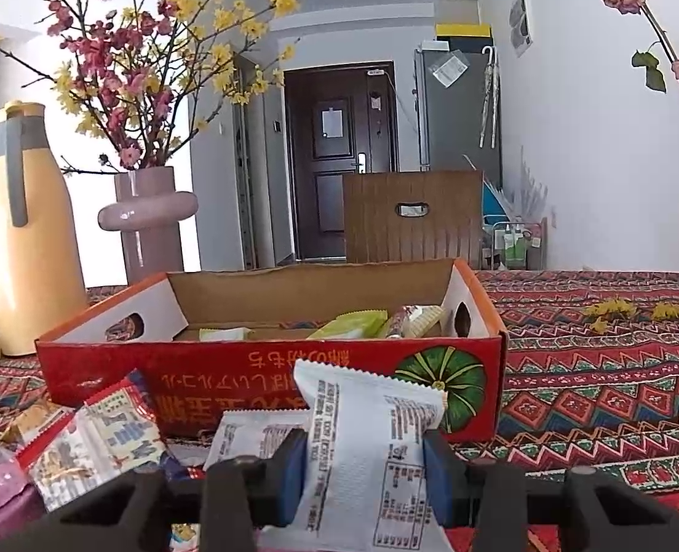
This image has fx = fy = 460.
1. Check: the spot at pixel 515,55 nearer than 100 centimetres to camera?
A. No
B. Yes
A
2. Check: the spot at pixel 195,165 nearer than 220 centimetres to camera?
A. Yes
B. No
B
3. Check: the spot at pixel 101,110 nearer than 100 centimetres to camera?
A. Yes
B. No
A
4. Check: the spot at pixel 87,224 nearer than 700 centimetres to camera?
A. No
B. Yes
B
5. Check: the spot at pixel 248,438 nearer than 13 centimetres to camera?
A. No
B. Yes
A
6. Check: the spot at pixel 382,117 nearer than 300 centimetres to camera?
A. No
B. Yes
A
